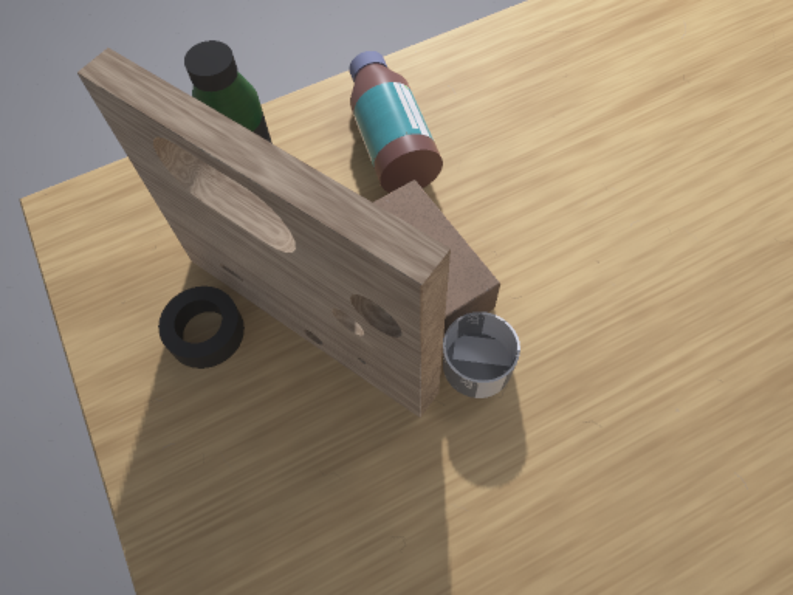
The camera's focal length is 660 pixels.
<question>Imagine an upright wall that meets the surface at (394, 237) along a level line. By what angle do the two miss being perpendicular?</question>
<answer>0°</answer>
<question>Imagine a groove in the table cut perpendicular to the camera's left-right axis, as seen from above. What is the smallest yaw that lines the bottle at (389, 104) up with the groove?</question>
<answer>15°</answer>
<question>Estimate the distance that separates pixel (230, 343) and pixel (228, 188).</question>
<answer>12.0 centimetres</answer>
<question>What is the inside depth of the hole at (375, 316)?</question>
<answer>0.9 centimetres</answer>
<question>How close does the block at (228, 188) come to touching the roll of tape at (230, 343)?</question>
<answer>0.9 centimetres</answer>
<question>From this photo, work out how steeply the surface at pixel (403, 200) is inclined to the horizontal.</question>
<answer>0°</answer>
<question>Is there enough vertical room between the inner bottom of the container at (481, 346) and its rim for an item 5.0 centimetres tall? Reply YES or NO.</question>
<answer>NO</answer>
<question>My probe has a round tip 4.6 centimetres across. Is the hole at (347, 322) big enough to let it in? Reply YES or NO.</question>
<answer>NO</answer>
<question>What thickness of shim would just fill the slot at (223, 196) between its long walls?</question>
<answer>4.9 centimetres</answer>
